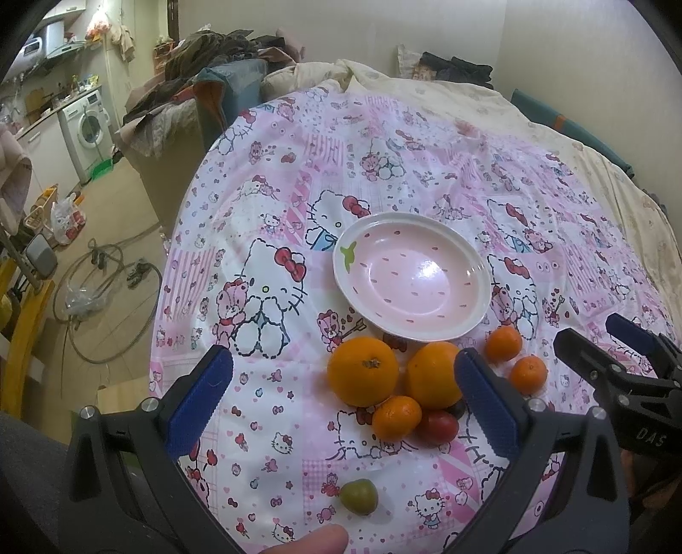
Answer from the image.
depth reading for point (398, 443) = 19 cm
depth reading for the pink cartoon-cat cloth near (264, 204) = 34 cm
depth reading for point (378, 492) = 16 cm
